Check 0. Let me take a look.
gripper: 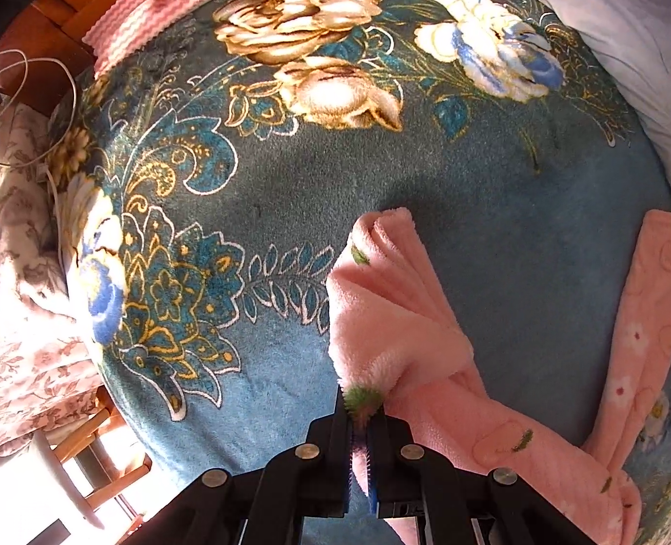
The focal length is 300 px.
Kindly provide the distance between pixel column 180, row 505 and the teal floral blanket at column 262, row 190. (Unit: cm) Around 20.4 centimetres, point to point.
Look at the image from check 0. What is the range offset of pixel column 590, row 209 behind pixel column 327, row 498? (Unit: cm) The gap is 14.4 centimetres.
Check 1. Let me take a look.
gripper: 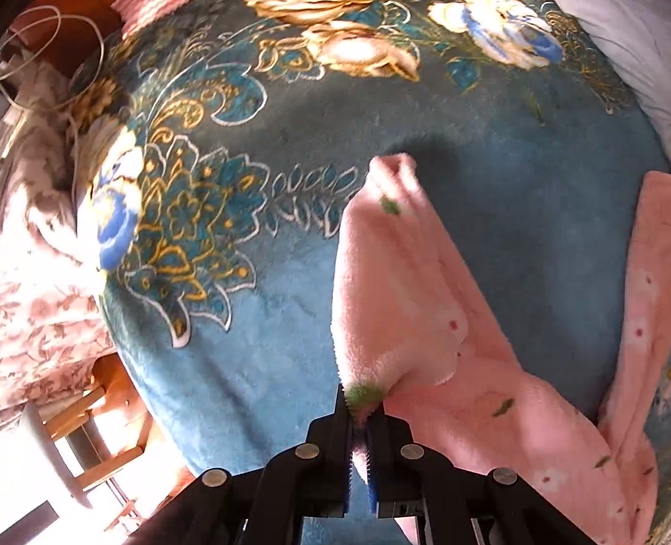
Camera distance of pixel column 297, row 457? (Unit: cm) It's 6.5 centimetres away.
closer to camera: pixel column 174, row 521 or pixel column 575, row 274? Pixel column 174, row 521 is nearer.
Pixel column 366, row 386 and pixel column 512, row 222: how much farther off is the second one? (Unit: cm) It's 9.4 centimetres farther away.
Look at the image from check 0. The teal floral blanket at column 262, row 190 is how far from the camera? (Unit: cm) Maybe 21.4 centimetres.
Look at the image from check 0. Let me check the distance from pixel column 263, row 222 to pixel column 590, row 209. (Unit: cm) Estimated: 28.9 centimetres.
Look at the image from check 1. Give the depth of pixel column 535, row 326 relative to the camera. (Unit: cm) The depth is 18.5 centimetres.
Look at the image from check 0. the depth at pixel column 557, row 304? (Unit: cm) 18.8 centimetres or so.
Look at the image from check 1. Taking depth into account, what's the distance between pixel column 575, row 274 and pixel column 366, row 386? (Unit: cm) It's about 21.5 centimetres.
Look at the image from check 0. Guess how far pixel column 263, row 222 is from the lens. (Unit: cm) Somewhere near 21.1 centimetres.
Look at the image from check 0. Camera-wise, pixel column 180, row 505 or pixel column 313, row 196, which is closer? It's pixel column 180, row 505.
